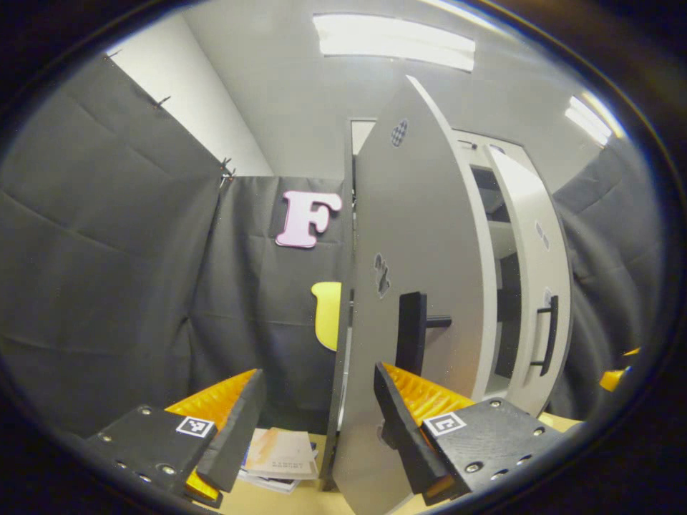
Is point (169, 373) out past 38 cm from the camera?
Yep.
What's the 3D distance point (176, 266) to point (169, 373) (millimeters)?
Estimated: 470 mm.
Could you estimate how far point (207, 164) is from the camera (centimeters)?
The camera is 86.9 cm from point (207, 164).
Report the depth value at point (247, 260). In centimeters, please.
Estimated at 85.0 cm.
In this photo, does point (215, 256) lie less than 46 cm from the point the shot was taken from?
Nope.
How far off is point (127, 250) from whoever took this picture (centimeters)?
About 46.7 cm.
